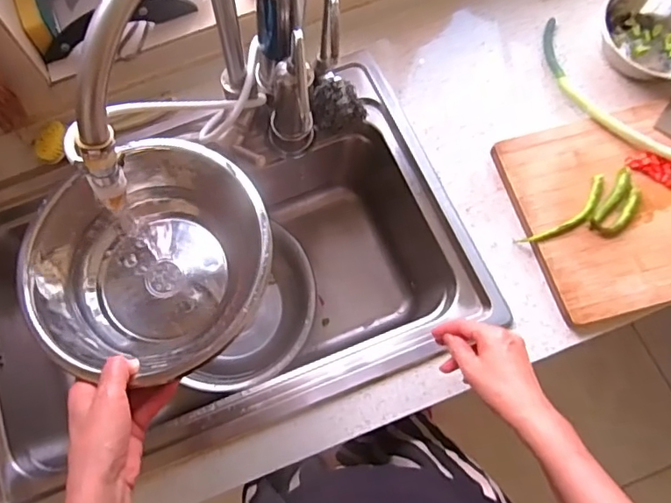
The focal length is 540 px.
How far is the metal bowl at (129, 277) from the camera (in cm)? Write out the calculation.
Endpoints: (18, 261), (270, 261)
Actual size ~ 24.9 cm
Size in pixels = 270 - 18 = 252 px
Depth = focal length * actual size / size in pixels = 540 * 24.9 / 252 = 53.4 cm
